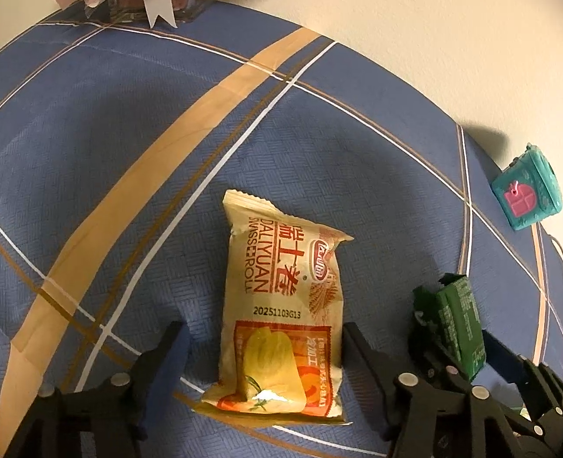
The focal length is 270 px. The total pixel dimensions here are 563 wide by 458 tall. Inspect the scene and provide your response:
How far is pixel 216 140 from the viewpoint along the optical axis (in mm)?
158

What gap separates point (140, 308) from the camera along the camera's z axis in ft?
0.355

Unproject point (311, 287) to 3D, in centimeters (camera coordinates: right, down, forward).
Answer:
(1.2, 2.3, 10.5)

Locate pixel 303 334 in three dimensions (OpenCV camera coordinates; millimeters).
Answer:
(9, 40, 98)

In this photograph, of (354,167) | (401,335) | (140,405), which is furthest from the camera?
(354,167)

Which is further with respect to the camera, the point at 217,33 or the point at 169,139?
the point at 217,33

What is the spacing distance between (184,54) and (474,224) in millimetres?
302

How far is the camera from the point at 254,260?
0.332 feet

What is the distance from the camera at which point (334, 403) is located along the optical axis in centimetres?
9.3

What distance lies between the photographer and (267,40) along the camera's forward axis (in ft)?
0.764

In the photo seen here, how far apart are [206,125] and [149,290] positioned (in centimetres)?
10.9

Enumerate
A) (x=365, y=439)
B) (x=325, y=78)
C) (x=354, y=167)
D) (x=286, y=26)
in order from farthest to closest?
(x=286, y=26) → (x=325, y=78) → (x=354, y=167) → (x=365, y=439)

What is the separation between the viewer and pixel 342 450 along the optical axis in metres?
0.105

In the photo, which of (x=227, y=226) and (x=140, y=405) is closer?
(x=140, y=405)

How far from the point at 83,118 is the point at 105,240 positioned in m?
0.100

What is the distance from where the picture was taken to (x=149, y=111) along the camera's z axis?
15.4cm

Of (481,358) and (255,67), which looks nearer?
(481,358)

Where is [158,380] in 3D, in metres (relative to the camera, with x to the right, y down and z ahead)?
(-0.039, 0.048, 0.069)

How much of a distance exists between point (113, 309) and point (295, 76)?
223 mm

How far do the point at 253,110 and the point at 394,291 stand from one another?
15.3 cm

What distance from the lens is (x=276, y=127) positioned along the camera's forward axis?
176 mm

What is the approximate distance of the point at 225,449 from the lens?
3.61 inches

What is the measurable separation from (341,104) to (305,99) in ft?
0.109
